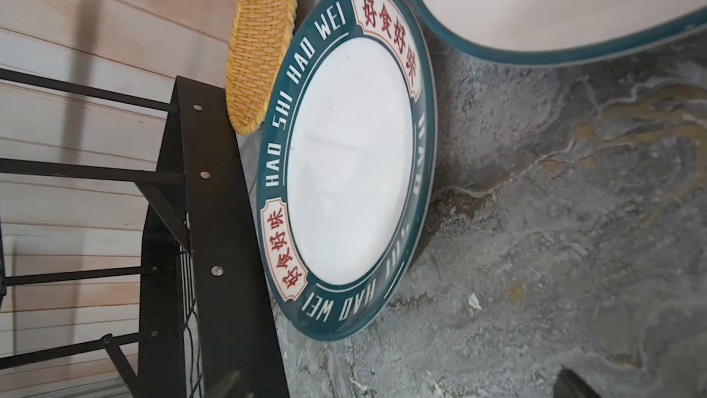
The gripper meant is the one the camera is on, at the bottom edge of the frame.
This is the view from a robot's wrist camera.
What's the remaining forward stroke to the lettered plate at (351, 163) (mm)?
149 mm.
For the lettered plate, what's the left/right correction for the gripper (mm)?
Left: 28 mm.
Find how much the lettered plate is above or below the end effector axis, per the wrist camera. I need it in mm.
Up: 6 mm.
